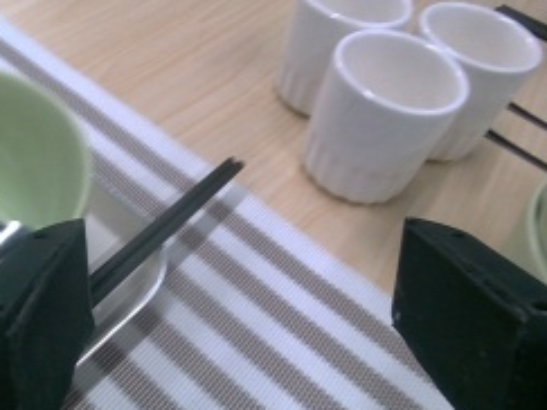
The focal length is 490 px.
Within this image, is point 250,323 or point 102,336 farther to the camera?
point 250,323

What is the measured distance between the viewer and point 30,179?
200 mm

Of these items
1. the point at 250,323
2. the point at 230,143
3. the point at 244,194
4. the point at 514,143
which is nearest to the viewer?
the point at 250,323

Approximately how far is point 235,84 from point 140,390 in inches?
7.97

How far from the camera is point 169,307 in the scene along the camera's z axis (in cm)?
20.9

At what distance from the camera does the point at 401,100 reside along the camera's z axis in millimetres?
275

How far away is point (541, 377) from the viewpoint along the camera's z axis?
2.84 inches

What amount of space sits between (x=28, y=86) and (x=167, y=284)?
102 mm

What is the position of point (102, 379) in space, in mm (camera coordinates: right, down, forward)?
(-67, 69, 183)

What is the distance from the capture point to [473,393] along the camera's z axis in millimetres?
79

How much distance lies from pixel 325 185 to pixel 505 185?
118mm

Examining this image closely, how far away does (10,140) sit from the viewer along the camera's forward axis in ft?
0.635

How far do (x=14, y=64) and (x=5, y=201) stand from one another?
122mm

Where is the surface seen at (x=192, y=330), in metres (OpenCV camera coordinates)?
(-0.035, 0.054, 0.206)

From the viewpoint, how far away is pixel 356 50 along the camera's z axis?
0.840 ft

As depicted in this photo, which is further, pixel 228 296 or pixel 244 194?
pixel 244 194

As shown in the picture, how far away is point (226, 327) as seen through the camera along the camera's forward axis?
210 mm

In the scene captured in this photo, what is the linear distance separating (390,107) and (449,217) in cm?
9.3

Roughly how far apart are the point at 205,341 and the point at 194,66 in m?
0.190

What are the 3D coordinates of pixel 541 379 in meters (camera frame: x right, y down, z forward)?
(0.036, 0.024, 0.072)

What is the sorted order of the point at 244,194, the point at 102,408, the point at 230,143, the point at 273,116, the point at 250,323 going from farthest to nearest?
the point at 273,116
the point at 230,143
the point at 244,194
the point at 250,323
the point at 102,408

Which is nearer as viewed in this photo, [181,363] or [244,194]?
[181,363]

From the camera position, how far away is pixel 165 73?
1.015 feet
